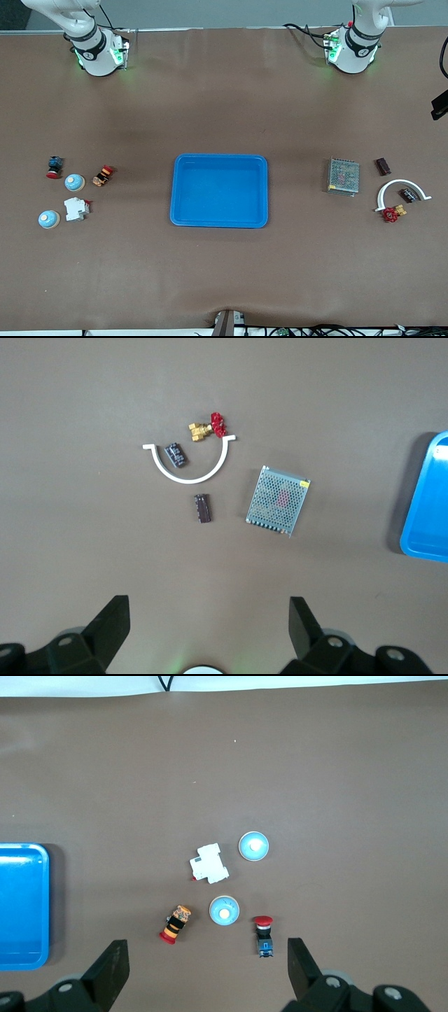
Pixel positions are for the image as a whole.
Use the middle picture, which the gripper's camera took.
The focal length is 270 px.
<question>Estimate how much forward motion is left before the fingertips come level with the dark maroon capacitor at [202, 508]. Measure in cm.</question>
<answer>Close to 43.6 cm.</answer>
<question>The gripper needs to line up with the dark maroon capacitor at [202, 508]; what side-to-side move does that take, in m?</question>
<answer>0.042 m to the left, more or less.</answer>
